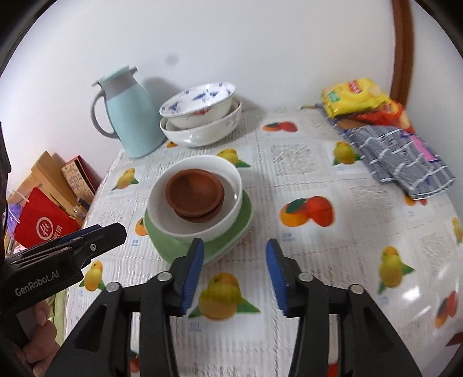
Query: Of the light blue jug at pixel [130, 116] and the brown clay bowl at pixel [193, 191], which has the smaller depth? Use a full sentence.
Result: Between the brown clay bowl at pixel [193, 191] and the light blue jug at pixel [130, 116], the nearer to the camera turns out to be the brown clay bowl.
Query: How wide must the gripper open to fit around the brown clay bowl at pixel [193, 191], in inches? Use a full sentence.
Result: The width across the brown clay bowl at pixel [193, 191] works out to 3.0 in.
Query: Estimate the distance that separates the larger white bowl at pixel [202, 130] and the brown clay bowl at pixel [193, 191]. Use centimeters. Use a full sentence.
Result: The real-world distance between the larger white bowl at pixel [202, 130] and the brown clay bowl at pixel [193, 191] is approximately 15.0 cm.
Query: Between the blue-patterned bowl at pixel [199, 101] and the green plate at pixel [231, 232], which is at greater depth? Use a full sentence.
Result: Comparing how far the blue-patterned bowl at pixel [199, 101] and the green plate at pixel [231, 232] are from the camera, the farther is the blue-patterned bowl.
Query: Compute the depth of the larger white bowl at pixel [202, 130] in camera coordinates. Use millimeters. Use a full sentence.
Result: The z-distance from the camera to the larger white bowl at pixel [202, 130] is 321 mm.
